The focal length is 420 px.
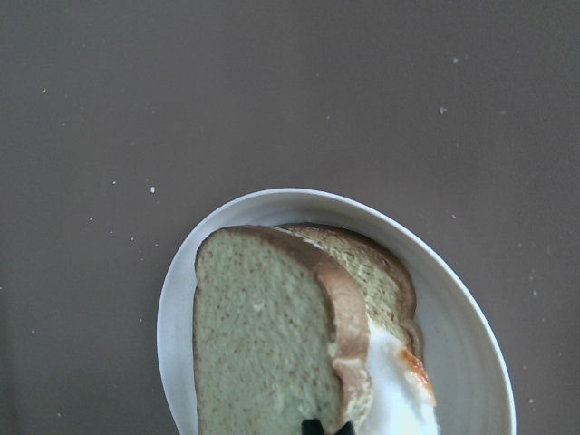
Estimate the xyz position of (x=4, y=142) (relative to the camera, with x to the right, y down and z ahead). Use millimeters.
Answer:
(-262, -67, 381)

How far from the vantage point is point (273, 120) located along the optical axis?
23.8 centimetres

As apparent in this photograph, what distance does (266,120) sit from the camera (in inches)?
9.45

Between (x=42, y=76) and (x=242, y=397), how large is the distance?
32.0cm

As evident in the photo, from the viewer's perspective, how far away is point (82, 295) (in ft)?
1.143

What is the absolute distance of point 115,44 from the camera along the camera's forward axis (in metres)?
0.293

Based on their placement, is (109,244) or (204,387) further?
(109,244)

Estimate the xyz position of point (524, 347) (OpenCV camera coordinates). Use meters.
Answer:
(0.104, 0.059, 0.187)

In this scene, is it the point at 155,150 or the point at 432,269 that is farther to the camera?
the point at 155,150

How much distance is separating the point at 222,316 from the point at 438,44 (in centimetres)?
15.2

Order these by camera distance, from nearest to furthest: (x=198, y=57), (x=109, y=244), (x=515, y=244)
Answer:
1. (x=515, y=244)
2. (x=198, y=57)
3. (x=109, y=244)

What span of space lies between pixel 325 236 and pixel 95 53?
0.744 feet

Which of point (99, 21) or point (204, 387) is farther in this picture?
point (99, 21)

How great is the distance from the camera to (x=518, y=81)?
0.177 m

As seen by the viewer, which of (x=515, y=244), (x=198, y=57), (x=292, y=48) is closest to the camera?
(x=515, y=244)

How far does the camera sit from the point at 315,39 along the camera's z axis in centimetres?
21.9

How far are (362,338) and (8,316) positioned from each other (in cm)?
42.6

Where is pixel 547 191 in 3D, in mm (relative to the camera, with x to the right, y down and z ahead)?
(108, -10, 176)

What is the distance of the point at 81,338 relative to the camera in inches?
14.07

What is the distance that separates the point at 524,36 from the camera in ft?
0.569

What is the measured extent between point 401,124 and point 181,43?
152mm

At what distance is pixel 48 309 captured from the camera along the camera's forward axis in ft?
1.238

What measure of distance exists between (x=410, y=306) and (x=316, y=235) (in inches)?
2.19
